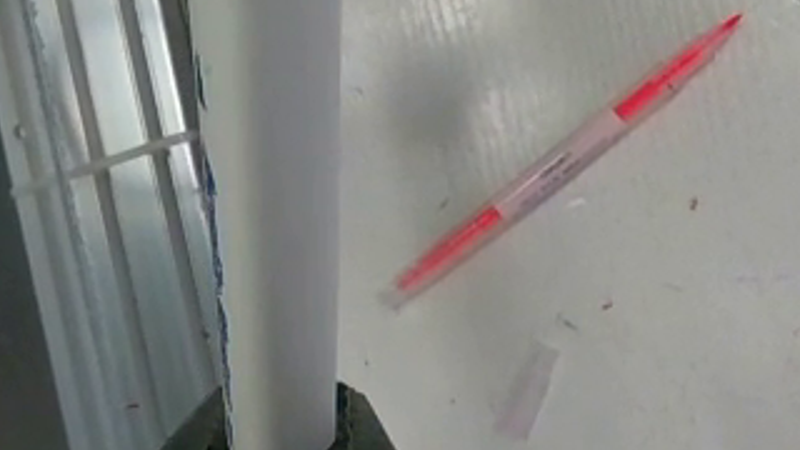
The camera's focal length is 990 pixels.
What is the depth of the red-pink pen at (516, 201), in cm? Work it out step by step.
Real span ≈ 14.6 cm
Endpoints: (391, 304), (741, 18)
Span in the image = √((741 − 391)² + (304 − 18)²) = 452 px
Distance = focal length × real span / span in the image = 990 × 14.6 / 452 = 32.0 cm
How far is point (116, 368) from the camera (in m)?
0.404
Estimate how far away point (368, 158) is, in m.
0.352
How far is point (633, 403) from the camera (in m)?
0.322
